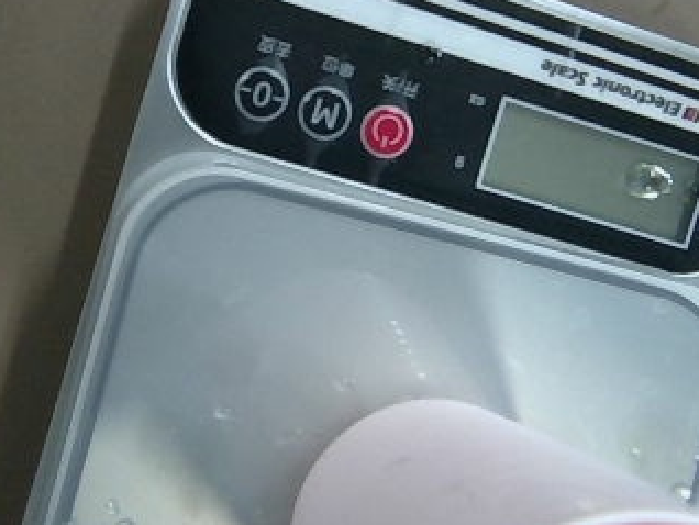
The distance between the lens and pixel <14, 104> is 223 mm.
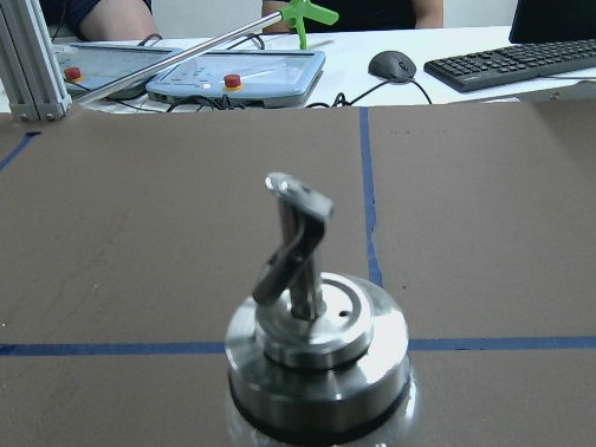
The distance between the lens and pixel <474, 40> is 1212 mm.
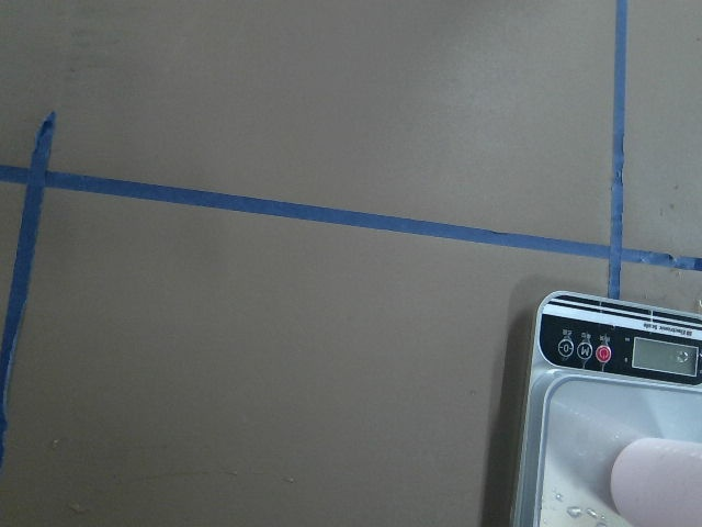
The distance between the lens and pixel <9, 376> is 298 mm.
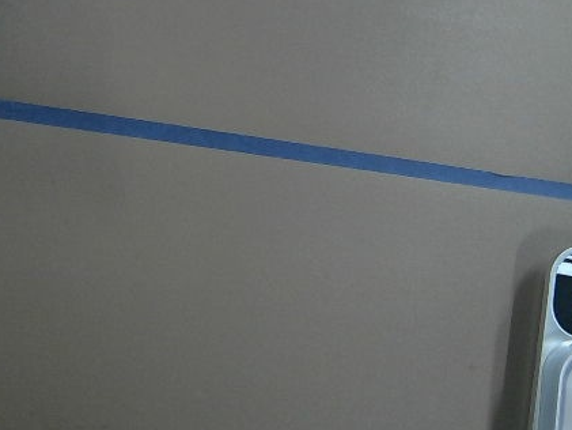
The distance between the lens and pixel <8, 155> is 325 mm.
